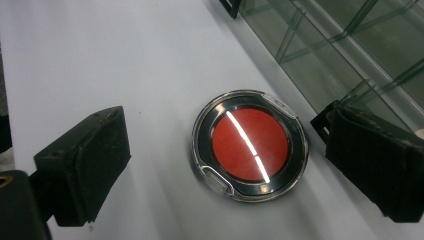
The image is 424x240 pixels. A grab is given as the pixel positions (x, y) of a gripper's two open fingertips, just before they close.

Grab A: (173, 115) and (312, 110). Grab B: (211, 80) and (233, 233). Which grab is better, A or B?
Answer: B

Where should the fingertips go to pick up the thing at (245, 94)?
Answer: [[228, 79], [274, 229]]

